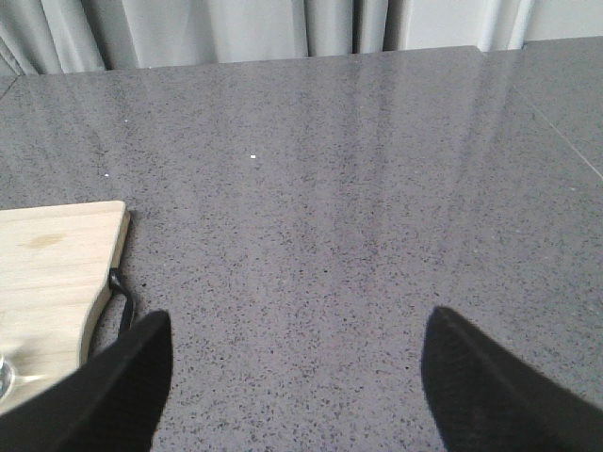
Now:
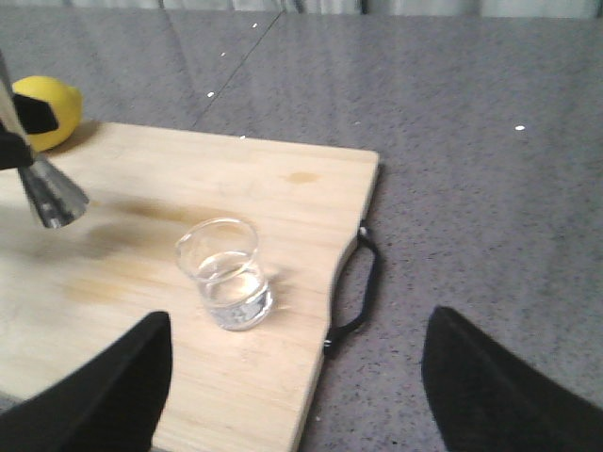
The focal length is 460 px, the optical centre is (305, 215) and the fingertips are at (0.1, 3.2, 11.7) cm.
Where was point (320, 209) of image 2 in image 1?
[66, 268]
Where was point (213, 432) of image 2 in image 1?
out of view
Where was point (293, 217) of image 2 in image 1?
[36, 284]
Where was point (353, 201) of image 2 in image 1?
[100, 253]
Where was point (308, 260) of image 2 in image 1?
[54, 323]
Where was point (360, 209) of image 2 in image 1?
[108, 259]
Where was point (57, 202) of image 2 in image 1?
out of view
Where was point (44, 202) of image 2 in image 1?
out of view
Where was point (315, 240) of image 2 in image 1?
[61, 301]
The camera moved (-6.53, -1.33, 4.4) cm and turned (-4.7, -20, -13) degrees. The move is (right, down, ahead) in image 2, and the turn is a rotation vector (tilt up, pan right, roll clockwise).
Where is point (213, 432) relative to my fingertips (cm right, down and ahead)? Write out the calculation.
Match in image 1: out of view, so can't triangulate
Depth ≈ 25.5 cm
Right of the camera ≈ -5.0 cm
Down from the camera ≈ 11.9 cm
Offset = (right, down, depth) - fingertips = (-5.0, 11.9, 25.5) - (0.1, 3.2, 11.7) = (-5.1, 8.7, 13.8) cm
Between the fingers? no
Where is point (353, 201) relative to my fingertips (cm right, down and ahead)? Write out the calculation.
Match in image 1: (100, 253)
Lens distortion: small
Corrected for the turn = (100, 253) rotated by (4.7, 20, 13) degrees = (273, 188)
Disparity in x = 273 - 353 = -80 px
Pixels from centre = 273 - 305 = -32 px
Depth = (focal length * move right - pixels from centre * move ahead) / disparity = (460 * (-6.53) - (-32) * 4.4) / (-80) = (-3003.8 - (-140.8)) / (-80) = -2863 / (-80) = 35.8 cm
Right of the camera = (x - centre x) * depth / focal length = (353 - 305) * 35.8 / 460 = 3.7 cm
Down from the camera = (y - centre y) * depth / focal length = (201 - 215) * 35.8 / 460 = -1.1 cm
Offset = (right, down, depth) - fingertips = (3.7, -1.1, 35.8) - (0.1, 3.2, 11.7) = (3.6, -4.3, 24.1) cm
Between the fingers? no
